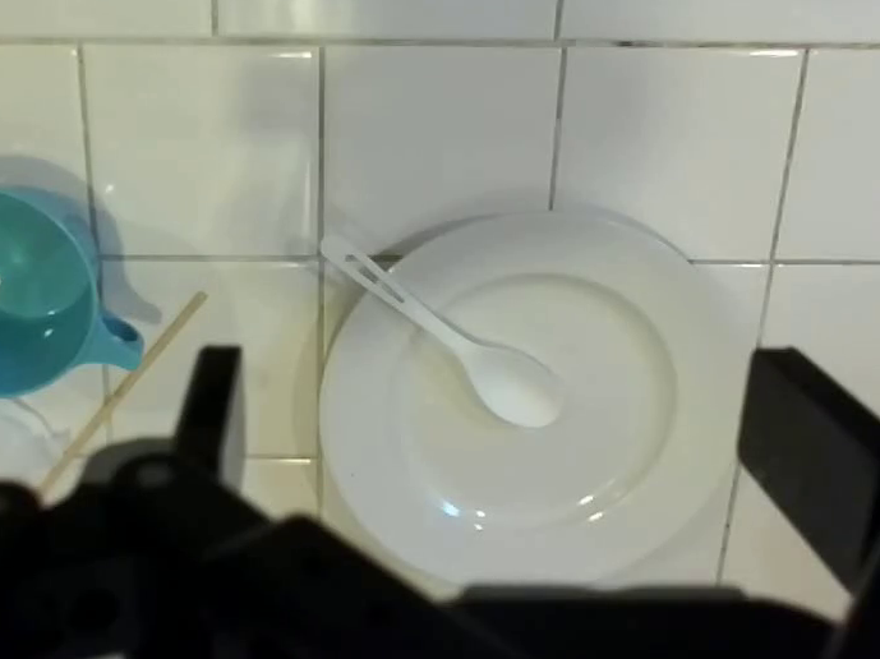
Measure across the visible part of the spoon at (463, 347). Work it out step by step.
Actual size ≈ 15.2 cm
Edges: (322, 242), (556, 417)
Apparent size = √((556 − 322)² + (417 − 242)²) = 292 px
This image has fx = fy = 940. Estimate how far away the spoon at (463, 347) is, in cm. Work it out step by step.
Depth = focal length × actual size / apparent size = 940 × 15.2 / 292 = 48.9 cm
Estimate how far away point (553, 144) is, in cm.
44.5
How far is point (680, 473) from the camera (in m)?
0.487
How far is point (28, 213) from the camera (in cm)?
46.0
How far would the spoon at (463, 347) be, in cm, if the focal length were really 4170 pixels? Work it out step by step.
Depth = focal length × actual size / apparent size = 4170 × 15.2 / 292 = 217.1 cm
